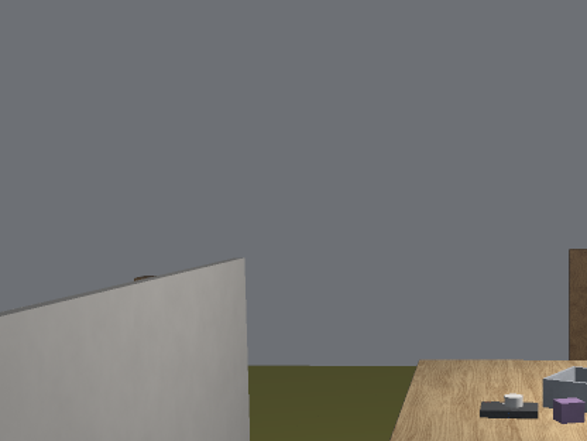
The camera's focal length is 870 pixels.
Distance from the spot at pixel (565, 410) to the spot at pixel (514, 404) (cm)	8.1
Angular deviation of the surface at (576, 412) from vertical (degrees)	0
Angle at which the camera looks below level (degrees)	1
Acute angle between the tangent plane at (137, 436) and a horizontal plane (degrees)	90
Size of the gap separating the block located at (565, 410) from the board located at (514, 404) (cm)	2.0
